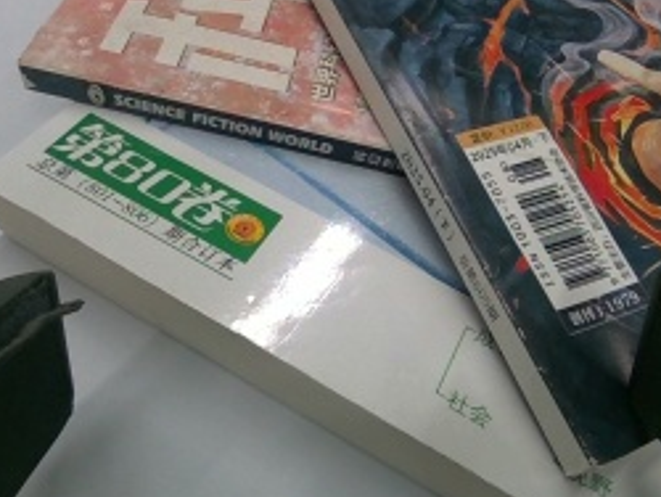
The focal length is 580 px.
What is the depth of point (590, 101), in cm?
12.6
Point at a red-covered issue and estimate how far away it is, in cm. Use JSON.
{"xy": [204, 48], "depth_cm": 12.7}
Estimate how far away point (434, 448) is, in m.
0.094
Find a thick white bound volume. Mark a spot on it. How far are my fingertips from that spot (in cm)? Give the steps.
Where the fingertips would meet: at (364, 308), depth ≈ 11.2 cm
Thick white bound volume: at (310, 310), depth ≈ 10.4 cm
Ahead = object depth - fingertip depth = 10.4 - 11.2 = -0.8 cm
Right of the fingertips ≈ -1.0 cm
Down from the fingertips ≈ 0.0 cm
Total distance = √(ahead² + right² + down²) = √((-0.8)² + (-1.0)² + 0.0²) = 1.3 cm
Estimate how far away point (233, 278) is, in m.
0.105
